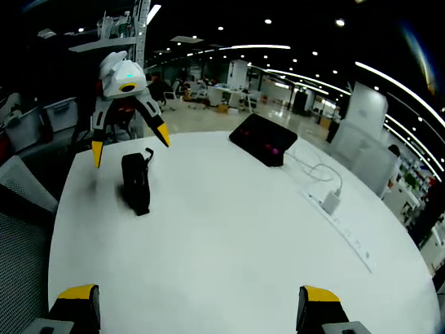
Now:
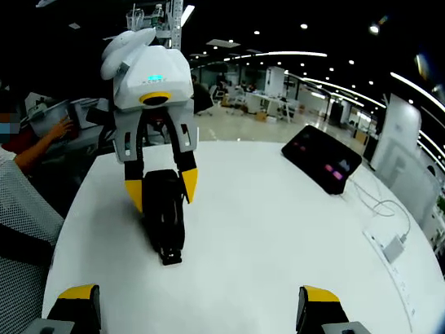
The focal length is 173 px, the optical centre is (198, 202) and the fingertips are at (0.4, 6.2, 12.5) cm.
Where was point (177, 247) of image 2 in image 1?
[147, 202]
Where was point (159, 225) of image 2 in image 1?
[132, 188]
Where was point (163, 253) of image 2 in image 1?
[136, 211]
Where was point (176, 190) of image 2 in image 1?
[143, 165]
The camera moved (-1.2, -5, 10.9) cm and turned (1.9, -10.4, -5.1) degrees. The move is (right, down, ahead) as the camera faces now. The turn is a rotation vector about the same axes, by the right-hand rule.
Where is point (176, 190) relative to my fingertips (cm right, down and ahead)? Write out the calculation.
Same point in image 1: (143, 165)
Lens distortion: too large to triangulate
Estimated depth: about 18.6 cm
Right of the camera = (x - centre x) * depth / focal length = (176 - 198) * 18.6 / 173 = -2.4 cm
Down from the camera = (y - centre y) * depth / focal length = (190 - 202) * 18.6 / 173 = -1.3 cm
Offset = (right, down, depth) - fingertips = (-2.4, -1.3, 18.6) - (0.4, 6.2, 12.5) = (-2.8, -7.5, 6.1) cm
Is that point where the fingertips would close? no
